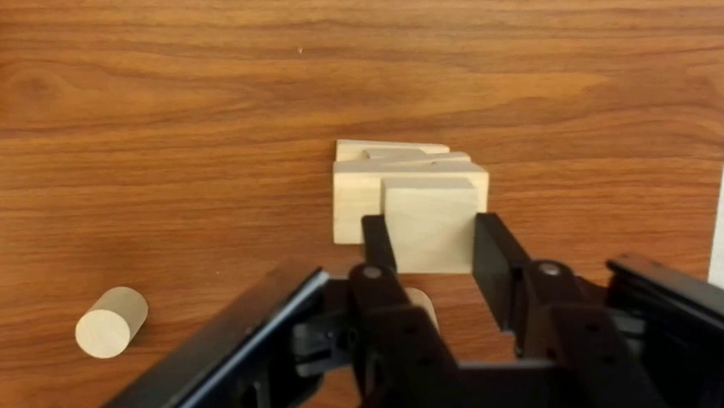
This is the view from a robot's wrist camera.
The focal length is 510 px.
Identify the one closer to the camera: the small block at [431, 230] or point [341, 94].
1: point [341, 94] 2: the small block at [431, 230]
2
How far into the scene is point [653, 399], counting from the camera?
1: 54 mm 2: 80 mm 3: 36 mm
2
How far does point [297, 177] lie from the point of view of this shot?
1: 508 mm 2: 297 mm
2
How far from the camera would you say point [487, 158] is?
1: 299 mm 2: 613 mm 3: 428 mm 4: 209 mm
1
Is point [113, 304] nearer than 200 mm to the camera or not?
1: No 2: Yes
1
Point [452, 105] is how far from the camera?
1: 290 mm 2: 156 mm
1
Estimate the distance from the camera to point [356, 259].
1: 311 mm 2: 165 mm
1
